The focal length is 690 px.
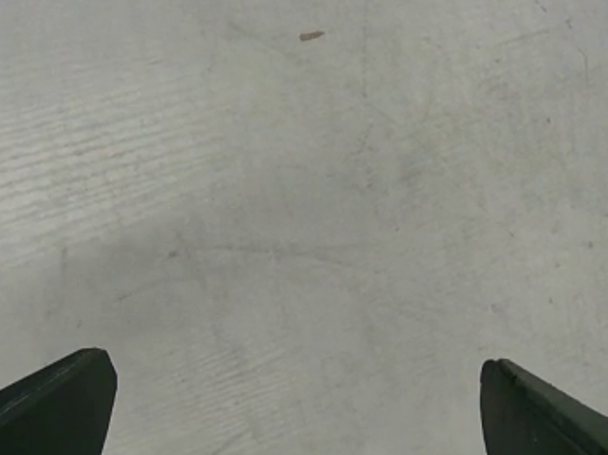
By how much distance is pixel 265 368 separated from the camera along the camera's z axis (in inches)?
13.18

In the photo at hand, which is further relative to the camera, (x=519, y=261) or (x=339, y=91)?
(x=519, y=261)

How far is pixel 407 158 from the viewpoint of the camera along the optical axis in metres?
0.354

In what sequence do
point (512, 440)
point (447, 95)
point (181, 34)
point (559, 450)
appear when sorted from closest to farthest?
point (559, 450) < point (512, 440) < point (181, 34) < point (447, 95)

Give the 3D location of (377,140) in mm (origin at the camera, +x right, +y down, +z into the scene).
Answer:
(37, -43, 350)

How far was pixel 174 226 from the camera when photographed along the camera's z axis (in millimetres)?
322

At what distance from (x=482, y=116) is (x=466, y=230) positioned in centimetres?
6.0

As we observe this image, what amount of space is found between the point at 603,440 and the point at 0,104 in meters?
0.282

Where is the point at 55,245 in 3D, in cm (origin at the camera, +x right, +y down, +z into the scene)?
(-11.0, 0.8, 30.7)

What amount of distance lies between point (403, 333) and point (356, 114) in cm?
11.4

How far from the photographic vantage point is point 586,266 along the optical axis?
0.386m

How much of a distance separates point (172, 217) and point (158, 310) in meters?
0.044

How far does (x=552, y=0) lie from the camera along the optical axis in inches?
14.83

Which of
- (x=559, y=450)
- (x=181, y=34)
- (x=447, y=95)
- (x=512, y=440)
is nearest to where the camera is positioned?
(x=559, y=450)

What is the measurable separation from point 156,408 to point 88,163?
0.384 feet

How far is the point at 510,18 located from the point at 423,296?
0.503 ft

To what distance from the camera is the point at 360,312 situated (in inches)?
13.72

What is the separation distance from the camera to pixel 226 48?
1.077 ft

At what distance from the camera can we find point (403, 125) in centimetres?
35.4

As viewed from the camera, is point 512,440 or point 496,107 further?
point 496,107

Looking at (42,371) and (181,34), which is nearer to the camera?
(42,371)

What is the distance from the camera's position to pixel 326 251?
1.125ft

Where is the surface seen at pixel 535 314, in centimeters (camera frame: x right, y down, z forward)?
(12.9, 4.8, 37.8)
